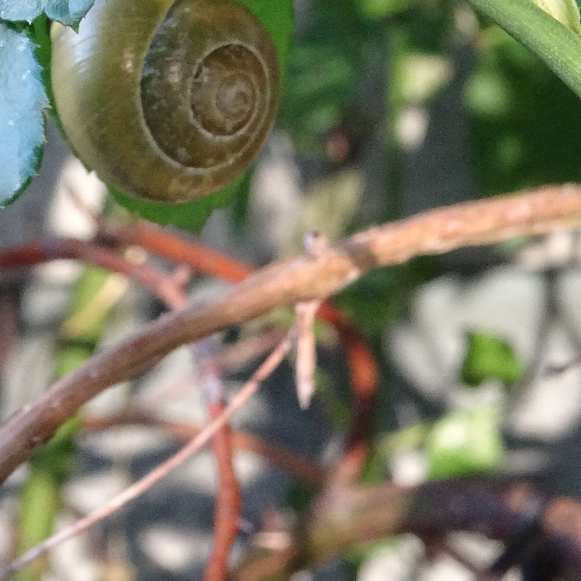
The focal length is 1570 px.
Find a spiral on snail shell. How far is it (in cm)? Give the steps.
Pixel: (165, 91)
Endpoints: (52, 54), (272, 123)
Size in the image = √((272 − 52)² + (123 − 54)²) = 231 px
Physical size ≈ 2.2 cm
Distance from the camera = focal length × physical size ÷ size in the image = 1570 × 2.2 ÷ 231 = 15.0 cm
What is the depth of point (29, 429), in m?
0.134
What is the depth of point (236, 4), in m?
0.147
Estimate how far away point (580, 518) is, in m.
0.208
